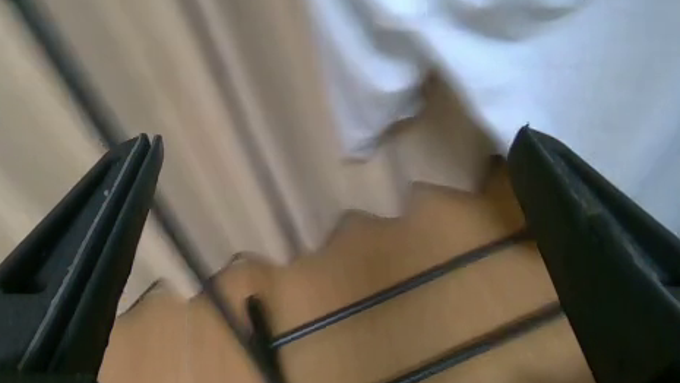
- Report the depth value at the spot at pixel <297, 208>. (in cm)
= 94.0
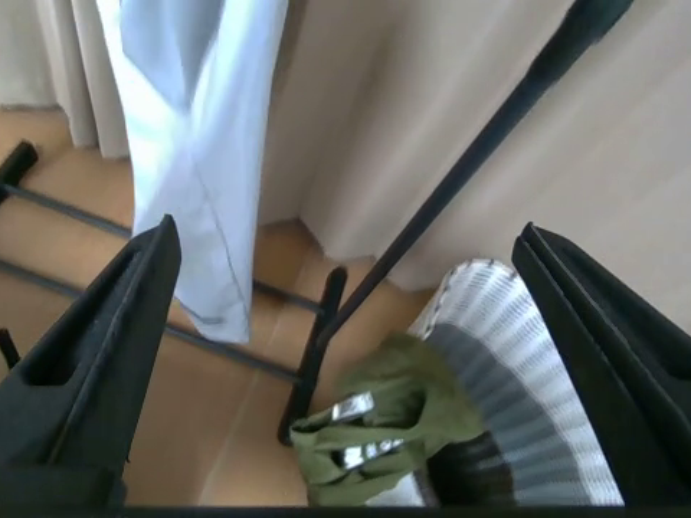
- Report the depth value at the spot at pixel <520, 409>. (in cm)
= 78.2
